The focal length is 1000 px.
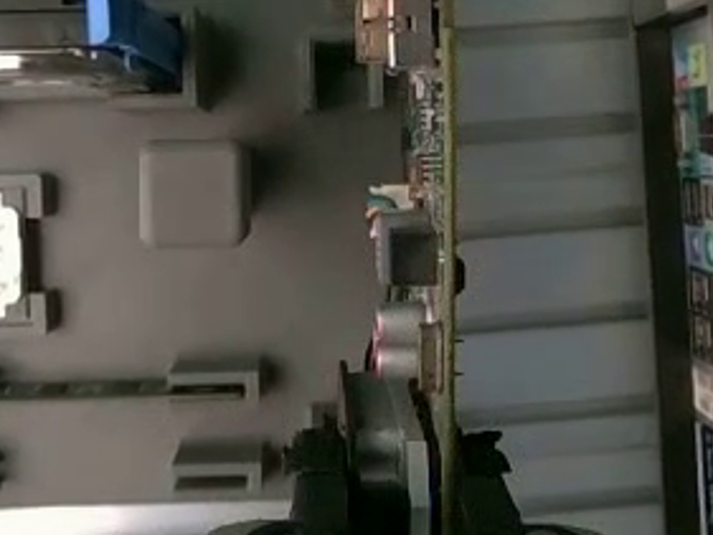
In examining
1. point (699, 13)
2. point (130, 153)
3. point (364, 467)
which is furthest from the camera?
point (130, 153)

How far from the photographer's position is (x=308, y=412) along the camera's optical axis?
0.417 meters

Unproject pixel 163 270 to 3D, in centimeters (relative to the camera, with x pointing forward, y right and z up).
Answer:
(41.2, -7.9, -0.1)

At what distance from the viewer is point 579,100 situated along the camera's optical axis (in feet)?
1.356

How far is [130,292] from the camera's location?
1.352ft

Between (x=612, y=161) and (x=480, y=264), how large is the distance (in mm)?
70

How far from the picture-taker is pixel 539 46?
16.16 inches

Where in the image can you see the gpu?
(425, 145)

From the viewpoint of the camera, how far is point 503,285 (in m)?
0.422

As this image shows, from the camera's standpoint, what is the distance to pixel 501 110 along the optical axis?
41.3cm

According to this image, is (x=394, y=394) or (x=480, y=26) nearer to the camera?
(x=394, y=394)

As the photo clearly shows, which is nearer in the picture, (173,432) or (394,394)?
(394,394)

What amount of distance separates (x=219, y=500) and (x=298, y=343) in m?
0.070

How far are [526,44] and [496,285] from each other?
0.101m

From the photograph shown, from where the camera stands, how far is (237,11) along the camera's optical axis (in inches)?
15.74

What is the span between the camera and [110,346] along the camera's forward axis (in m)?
0.414

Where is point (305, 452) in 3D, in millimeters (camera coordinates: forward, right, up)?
(148, -7, -27)

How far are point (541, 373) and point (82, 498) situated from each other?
197 mm
